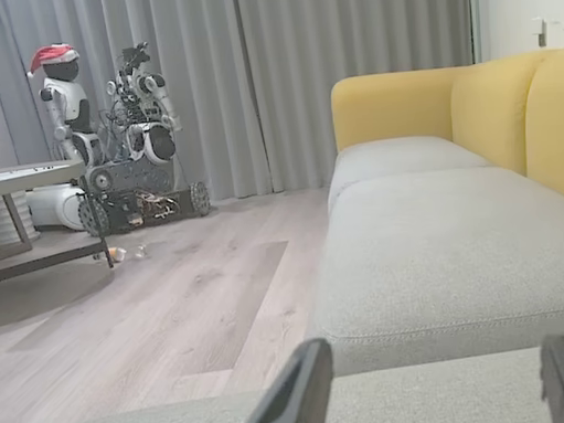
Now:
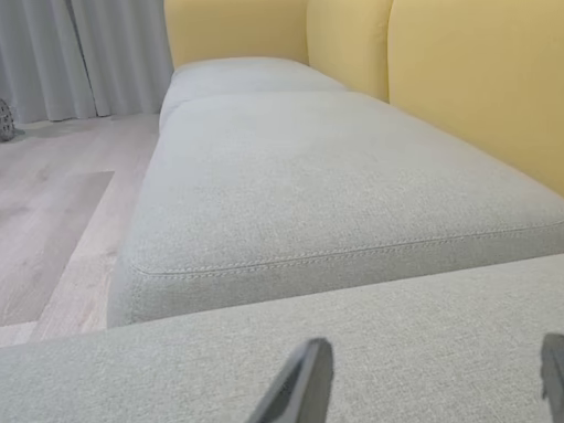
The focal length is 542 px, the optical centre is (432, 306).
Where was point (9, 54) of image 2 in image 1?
[207, 144]
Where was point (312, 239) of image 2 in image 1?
[462, 310]
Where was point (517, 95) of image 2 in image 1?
out of view
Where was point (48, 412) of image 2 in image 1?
out of view
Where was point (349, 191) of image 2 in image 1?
[492, 267]
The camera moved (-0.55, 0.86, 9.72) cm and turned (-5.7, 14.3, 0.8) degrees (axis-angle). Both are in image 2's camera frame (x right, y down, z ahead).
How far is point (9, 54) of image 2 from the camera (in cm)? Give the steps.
Match in image 1: (207, 144)
Lens distortion: too large to triangulate
Depth: about 281.6 cm
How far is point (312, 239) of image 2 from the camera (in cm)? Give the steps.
Match in image 1: (462, 310)
Lens distortion: small
With the camera's turn undone = (462, 310) rotated by (5.7, -14.3, -0.8) degrees = (325, 256)
Parallax in y = 256 - 239 = 17 px
Pixels from centre = 256 - 306 = -50 px
Depth = (focal length * move down - pixels from centre * move ahead) / parallax = (542 * 0.86 - (-50) * 9.72) / 17 = (466.12 - (-486)) / 17 = 952.12 / 17 = 56.0 cm
